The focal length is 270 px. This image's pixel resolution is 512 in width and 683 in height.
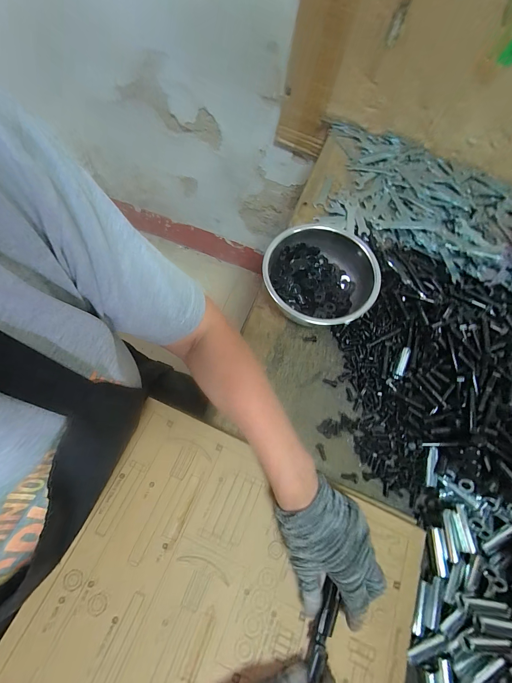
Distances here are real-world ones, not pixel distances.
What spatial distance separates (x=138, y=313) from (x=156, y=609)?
289mm

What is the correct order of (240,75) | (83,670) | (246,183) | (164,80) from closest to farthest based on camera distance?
(83,670) → (240,75) → (164,80) → (246,183)

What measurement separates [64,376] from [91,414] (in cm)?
4.4

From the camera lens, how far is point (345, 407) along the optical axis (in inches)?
15.45

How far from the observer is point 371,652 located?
0.896 ft

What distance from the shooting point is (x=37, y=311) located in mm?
166

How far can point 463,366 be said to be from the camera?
37.0 cm

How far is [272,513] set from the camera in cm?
31.6

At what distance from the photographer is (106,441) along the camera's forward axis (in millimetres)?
231

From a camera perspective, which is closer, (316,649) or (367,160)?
(316,649)

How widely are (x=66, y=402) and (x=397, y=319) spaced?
425mm

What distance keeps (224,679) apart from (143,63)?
38.27 inches

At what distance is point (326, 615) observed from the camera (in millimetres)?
276

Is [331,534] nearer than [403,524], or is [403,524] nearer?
[331,534]

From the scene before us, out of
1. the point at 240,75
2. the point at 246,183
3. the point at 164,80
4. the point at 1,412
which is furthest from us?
the point at 246,183

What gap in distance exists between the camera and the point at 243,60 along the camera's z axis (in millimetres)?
489

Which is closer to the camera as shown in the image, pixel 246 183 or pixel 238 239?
pixel 246 183

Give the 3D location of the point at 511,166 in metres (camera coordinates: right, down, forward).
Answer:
(0.490, -0.336, 0.526)

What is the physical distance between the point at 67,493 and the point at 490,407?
0.463 m

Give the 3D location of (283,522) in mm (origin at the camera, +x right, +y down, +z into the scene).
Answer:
(27, 178, 271)

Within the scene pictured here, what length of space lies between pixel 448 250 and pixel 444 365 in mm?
208

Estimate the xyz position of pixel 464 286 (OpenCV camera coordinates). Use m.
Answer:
(0.320, -0.084, 0.421)

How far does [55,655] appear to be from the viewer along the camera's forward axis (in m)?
0.246
